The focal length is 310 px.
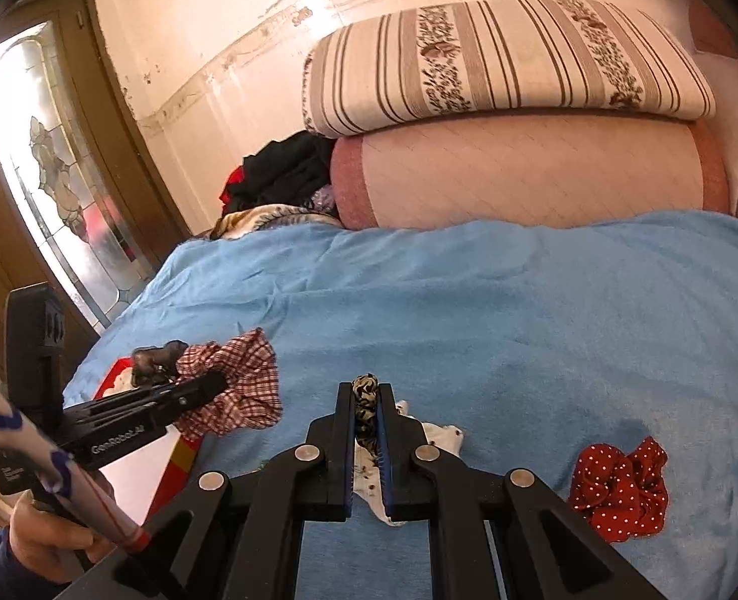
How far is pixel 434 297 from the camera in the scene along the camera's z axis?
0.330 meters

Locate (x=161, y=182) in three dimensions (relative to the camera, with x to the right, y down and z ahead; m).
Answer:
(-0.851, -0.497, 0.997)

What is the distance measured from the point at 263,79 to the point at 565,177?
2.760ft

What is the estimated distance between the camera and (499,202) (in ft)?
1.453

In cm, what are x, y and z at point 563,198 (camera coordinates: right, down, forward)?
(30.2, -16.0, 39.2)

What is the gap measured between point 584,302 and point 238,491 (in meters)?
0.325

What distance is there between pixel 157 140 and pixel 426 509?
4.731 ft

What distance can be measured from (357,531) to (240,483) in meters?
0.160

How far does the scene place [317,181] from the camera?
0.656 m

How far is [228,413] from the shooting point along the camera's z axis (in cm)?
17.6

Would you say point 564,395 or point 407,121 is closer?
point 564,395

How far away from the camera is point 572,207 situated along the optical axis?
0.391m

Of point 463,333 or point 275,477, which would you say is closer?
point 275,477

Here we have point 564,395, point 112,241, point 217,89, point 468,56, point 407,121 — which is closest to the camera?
point 564,395

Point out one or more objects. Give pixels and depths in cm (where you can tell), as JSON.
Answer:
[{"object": "leopard-print scrunchie", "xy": [366, 410], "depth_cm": 11.5}, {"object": "glass door", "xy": [54, 166]}, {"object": "red dotted scrunchie", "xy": [617, 493]}]

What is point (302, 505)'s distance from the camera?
5.9 cm

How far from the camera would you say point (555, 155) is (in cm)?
36.9

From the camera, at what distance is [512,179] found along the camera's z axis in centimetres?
41.6
